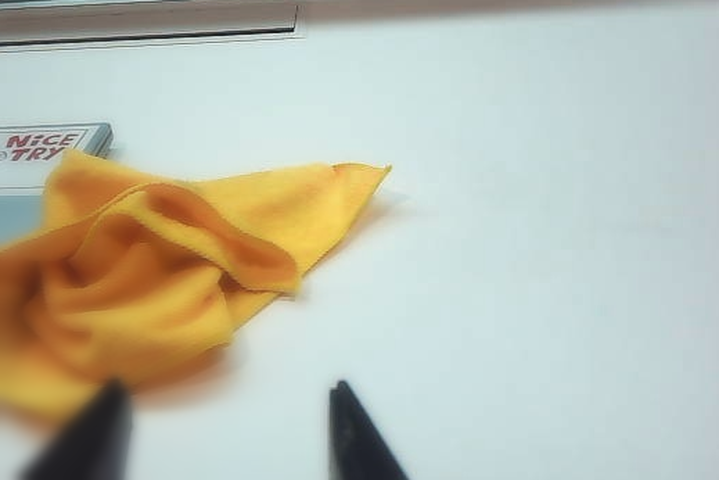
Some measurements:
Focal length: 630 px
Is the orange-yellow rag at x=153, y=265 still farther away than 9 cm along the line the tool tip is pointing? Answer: yes
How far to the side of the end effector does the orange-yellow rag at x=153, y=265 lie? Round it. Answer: left: 6 cm
